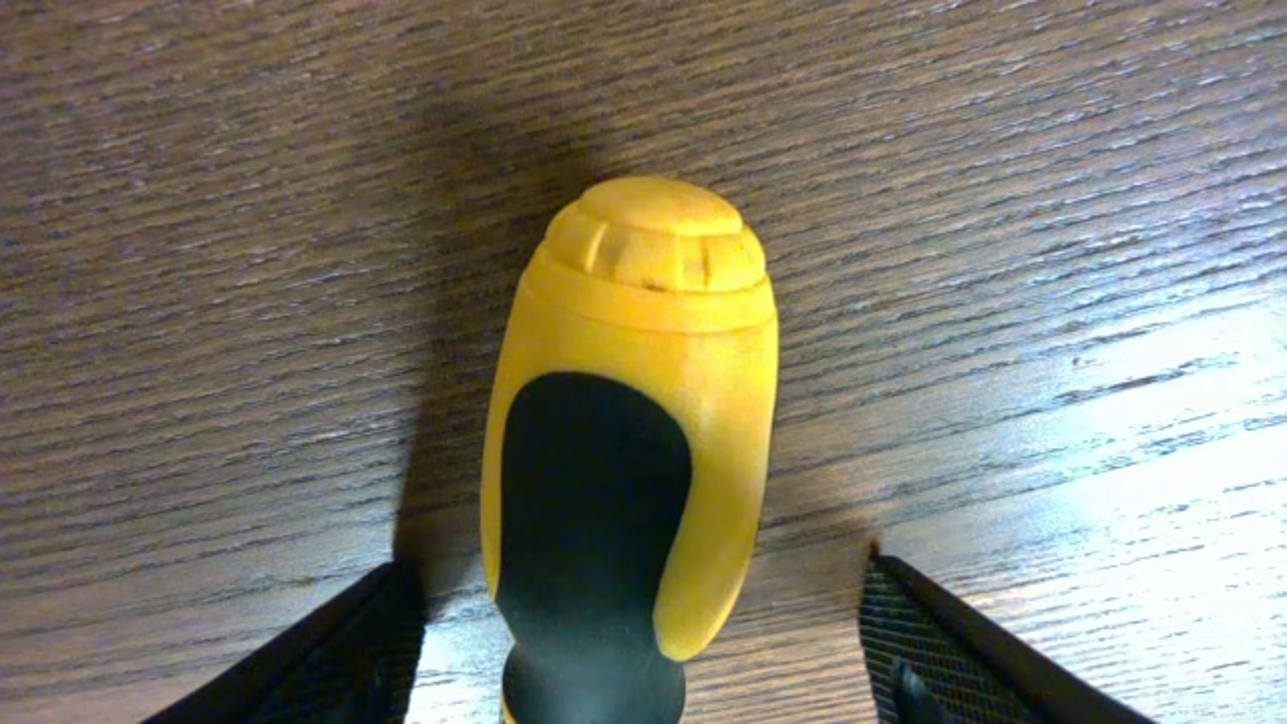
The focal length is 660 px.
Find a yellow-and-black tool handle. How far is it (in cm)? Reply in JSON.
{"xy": [636, 373], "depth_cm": 5.5}
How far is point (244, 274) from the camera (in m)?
0.08
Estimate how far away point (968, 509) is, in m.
0.09
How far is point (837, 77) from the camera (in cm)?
7.6
